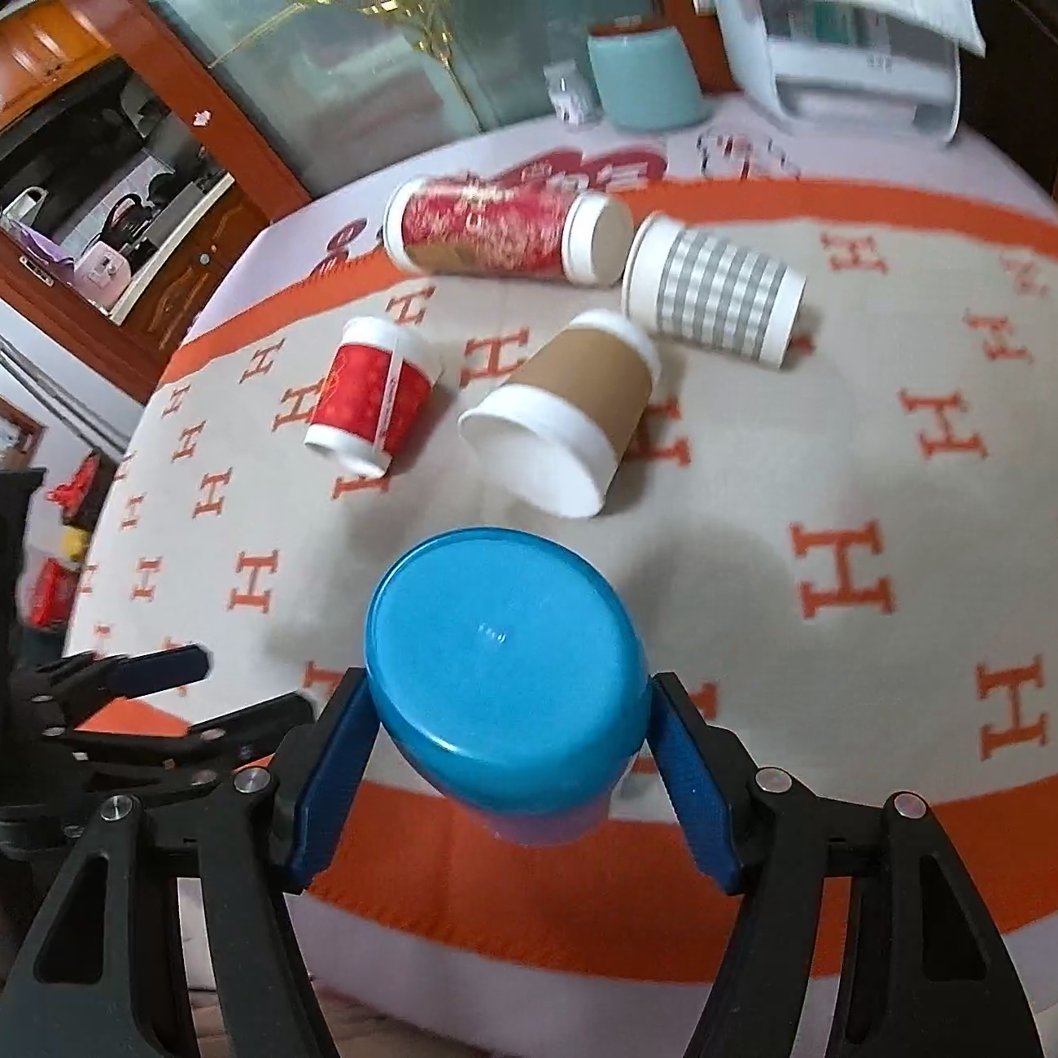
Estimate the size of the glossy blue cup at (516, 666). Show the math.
Real size ≈ 5.8 cm
Edges: (430, 782), (591, 567)
Size in the image = √((591 - 430)² + (782 - 567)²) = 269 px
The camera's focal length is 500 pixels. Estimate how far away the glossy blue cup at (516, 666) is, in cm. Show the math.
Distance from the camera = focal length × real size / size in the image = 500 × 5.8 / 269 = 10.8 cm
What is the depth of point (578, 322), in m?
0.23
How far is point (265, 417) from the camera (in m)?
0.39
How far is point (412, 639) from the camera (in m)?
0.10
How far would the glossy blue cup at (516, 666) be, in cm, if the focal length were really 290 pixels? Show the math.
Distance from the camera = focal length × real size / size in the image = 290 × 5.8 / 269 = 6.3 cm
